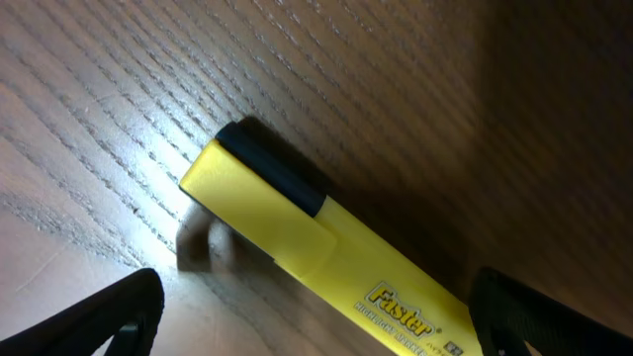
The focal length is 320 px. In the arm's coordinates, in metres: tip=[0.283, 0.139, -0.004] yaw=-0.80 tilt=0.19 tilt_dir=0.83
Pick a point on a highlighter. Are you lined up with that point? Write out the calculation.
Highlighter: at (326, 248)
Spot straight below the gripper: (312, 294)
Offset right in the picture ~ 0.004 m
Offset up in the picture ~ 0.017 m
Picture right, in the arm's axes = (cos(yaw), sin(yaw)) = (cos(-0.80), sin(-0.80)) = (0.697, -0.717)
Picture up, in the arm's axes = (-sin(yaw), cos(yaw)) = (0.717, 0.697)
Move = offset right * picture right + offset up * picture up = 0.004 * (0.697, -0.717) + 0.017 * (0.717, 0.697) = (0.015, 0.009) m
Goal = tip + move = (0.283, 0.139) + (0.015, 0.009) = (0.298, 0.148) m
Distance to move = sqrt(0.015**2 + 0.009**2) = 0.017 m
Lined up (within 0.02 m)? 0.017 < 0.02, so yes
